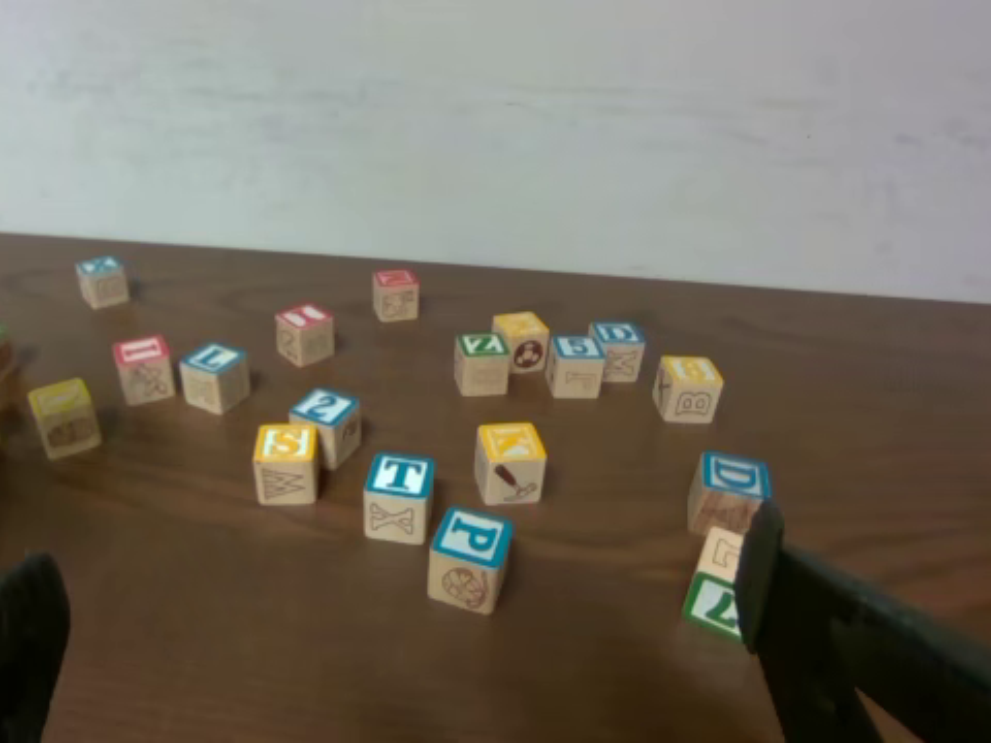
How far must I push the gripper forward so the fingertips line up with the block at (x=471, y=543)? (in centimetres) 15.4
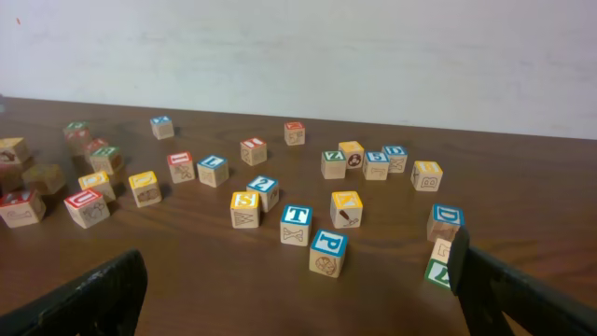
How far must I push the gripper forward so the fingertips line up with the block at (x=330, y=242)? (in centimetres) 15.8
